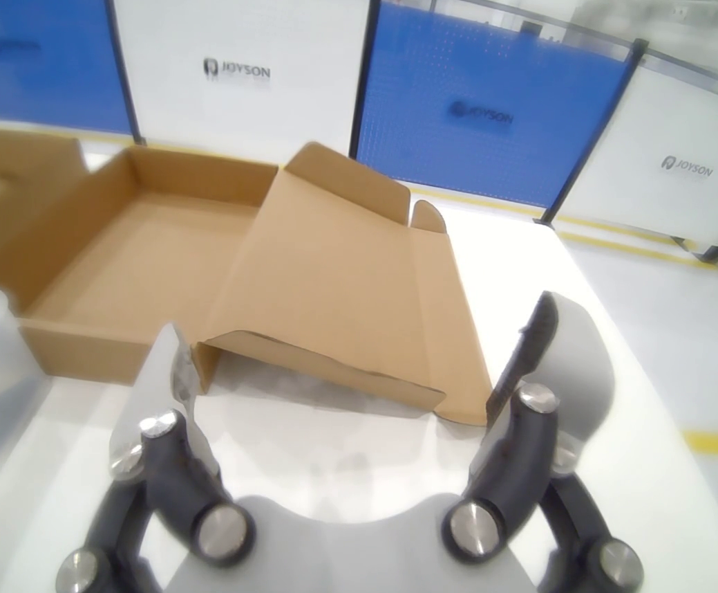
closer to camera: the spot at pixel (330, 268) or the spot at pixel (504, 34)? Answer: The spot at pixel (330, 268)
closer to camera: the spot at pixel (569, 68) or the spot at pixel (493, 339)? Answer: The spot at pixel (493, 339)
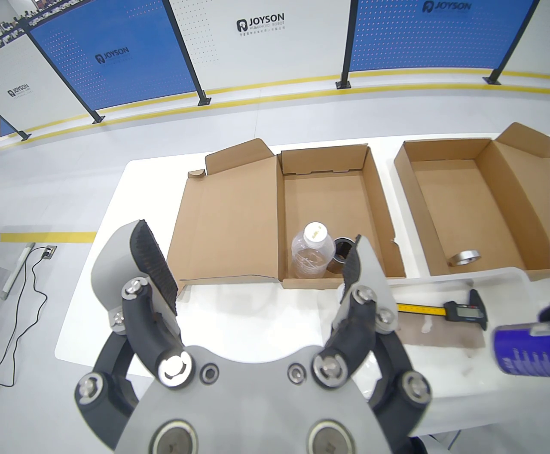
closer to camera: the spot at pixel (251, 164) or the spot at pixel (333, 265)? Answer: The spot at pixel (333, 265)
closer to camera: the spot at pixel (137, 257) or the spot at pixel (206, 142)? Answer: The spot at pixel (137, 257)
